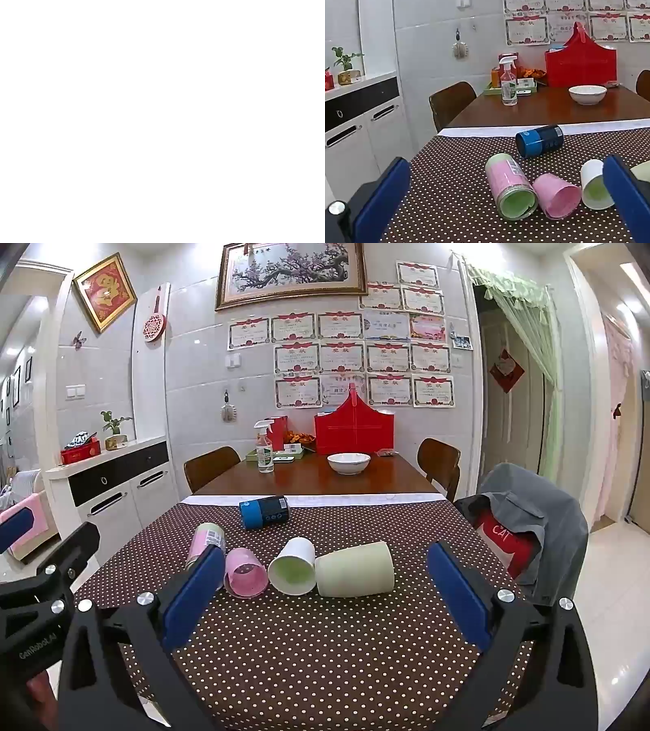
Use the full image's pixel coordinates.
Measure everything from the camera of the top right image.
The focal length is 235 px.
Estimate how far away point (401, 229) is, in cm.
32.5
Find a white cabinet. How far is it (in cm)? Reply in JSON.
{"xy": [351, 119], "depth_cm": 113.0}
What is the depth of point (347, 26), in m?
1.479
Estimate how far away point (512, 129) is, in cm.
76.4
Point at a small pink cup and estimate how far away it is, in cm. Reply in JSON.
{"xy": [557, 195], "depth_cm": 35.2}
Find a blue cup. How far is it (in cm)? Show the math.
Position in the image: (539, 140)
Endpoints: (536, 128), (543, 153)
Size in pixels = √((543 − 536)² + (153 − 128)²) = 26 px
Real size ≈ 6.6 cm
Distance from the camera = focal length × real size ÷ size in pixels = 235 × 6.6 ÷ 26 = 59.7 cm
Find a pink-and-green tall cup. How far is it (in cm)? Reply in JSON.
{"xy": [510, 187], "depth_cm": 35.3}
